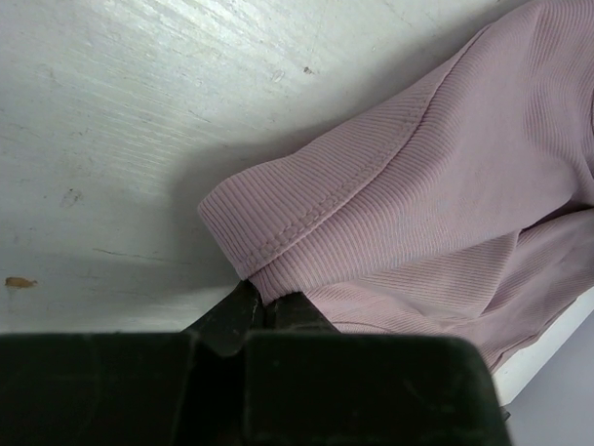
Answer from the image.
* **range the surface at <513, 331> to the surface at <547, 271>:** 55 millimeters.
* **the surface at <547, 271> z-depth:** 268 millimeters.
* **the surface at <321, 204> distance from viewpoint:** 115 millimeters.
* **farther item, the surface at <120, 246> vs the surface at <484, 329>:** The surface at <484, 329>.
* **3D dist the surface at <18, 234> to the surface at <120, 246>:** 26 millimeters.
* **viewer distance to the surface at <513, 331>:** 293 millimeters.
